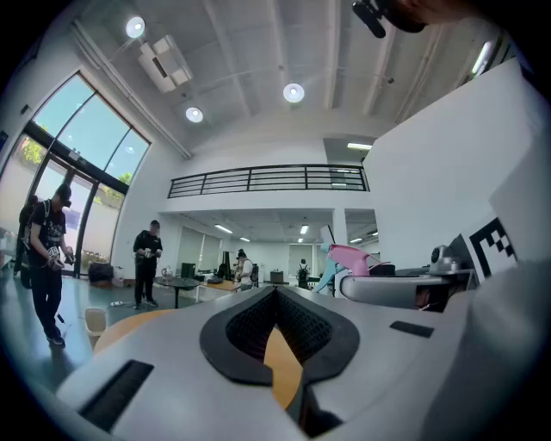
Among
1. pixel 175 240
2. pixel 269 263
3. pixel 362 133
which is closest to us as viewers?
pixel 362 133

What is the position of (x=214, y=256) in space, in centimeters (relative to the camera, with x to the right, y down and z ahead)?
(-310.2, 175.2, 615.4)

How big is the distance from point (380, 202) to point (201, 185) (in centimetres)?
437.1

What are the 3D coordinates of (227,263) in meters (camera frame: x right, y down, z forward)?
(-2.634, 2.267, 6.716)

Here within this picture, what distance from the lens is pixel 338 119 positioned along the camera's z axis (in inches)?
122.22

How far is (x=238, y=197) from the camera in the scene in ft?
9.354

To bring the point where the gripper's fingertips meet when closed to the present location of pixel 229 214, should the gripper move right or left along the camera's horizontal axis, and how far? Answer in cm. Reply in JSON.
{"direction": "left", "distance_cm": 139.2}

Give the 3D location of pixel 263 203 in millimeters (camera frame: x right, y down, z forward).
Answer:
(-252, -386, 2721)

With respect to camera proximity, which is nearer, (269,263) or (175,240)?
(175,240)

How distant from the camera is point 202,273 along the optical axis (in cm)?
514.1

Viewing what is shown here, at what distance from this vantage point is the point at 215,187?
3.239 meters

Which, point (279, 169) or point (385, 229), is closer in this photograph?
point (385, 229)

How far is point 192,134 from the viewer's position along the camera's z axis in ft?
12.762

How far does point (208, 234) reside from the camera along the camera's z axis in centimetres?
568.6

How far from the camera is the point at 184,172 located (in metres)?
3.710

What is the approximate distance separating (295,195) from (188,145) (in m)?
4.354

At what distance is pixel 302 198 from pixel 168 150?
4.524 m

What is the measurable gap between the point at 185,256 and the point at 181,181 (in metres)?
2.718

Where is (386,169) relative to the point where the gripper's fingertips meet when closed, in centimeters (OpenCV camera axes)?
(210.6, -105.7, 181.7)

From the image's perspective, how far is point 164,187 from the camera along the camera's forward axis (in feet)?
10.847

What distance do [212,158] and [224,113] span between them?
160.9cm

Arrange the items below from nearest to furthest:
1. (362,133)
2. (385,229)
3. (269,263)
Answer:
(385,229) < (362,133) < (269,263)

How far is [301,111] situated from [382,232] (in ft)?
13.412

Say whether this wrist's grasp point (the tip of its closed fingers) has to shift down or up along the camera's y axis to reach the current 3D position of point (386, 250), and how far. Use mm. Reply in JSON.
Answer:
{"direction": "down", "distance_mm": 473}

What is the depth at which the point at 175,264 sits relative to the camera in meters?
3.674

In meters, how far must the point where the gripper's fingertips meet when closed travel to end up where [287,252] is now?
6.923

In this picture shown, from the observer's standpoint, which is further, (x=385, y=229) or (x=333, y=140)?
(x=333, y=140)
